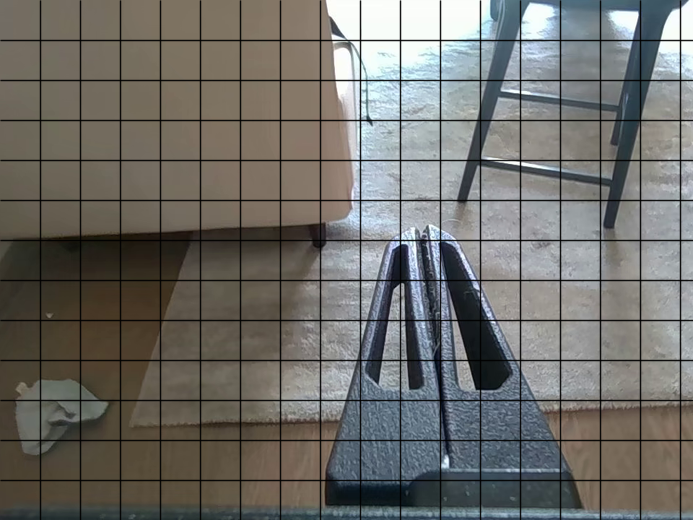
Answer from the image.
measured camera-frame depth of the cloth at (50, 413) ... 91 cm.
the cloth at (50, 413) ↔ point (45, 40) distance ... 65 cm.
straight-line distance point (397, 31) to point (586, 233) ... 126 cm.
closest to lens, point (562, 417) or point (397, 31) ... Point (562, 417).
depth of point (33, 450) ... 90 cm.
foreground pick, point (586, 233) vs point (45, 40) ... Point (45, 40).
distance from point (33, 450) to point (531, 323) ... 100 cm.
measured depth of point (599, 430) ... 80 cm.
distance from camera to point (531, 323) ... 96 cm.
